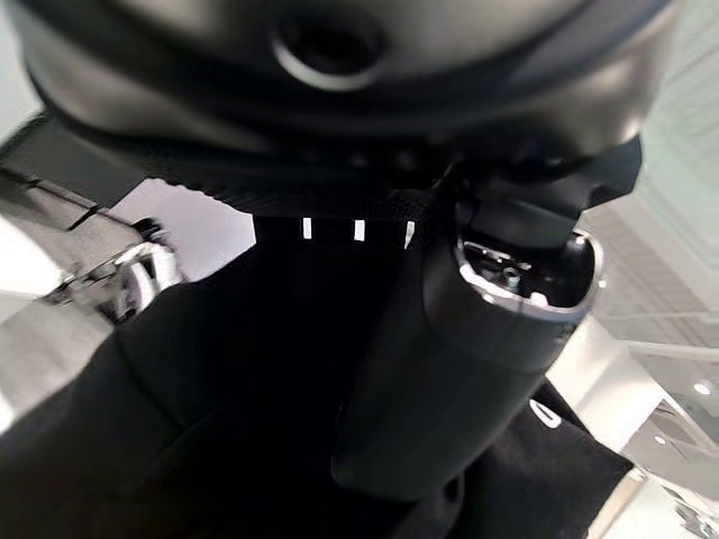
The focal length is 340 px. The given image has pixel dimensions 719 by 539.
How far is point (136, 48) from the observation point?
0.045 m

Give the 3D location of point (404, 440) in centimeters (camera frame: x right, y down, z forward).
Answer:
(0.7, 3.8, 8.2)

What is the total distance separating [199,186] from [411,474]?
3.35 inches

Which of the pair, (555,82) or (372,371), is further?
(372,371)

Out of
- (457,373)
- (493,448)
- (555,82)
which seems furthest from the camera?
(493,448)

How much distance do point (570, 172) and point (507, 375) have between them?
0.137 feet

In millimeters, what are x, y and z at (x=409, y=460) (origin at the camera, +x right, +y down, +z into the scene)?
(8, 44, 85)

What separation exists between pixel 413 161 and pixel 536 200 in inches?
1.02

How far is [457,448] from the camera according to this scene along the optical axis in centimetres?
8.2

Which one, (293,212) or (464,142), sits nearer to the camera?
(464,142)

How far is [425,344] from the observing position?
0.234 ft

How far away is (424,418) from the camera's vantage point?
0.078m

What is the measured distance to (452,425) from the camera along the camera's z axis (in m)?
0.078

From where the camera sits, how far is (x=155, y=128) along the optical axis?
57 millimetres

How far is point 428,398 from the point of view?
0.075 metres

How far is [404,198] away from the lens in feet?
0.259
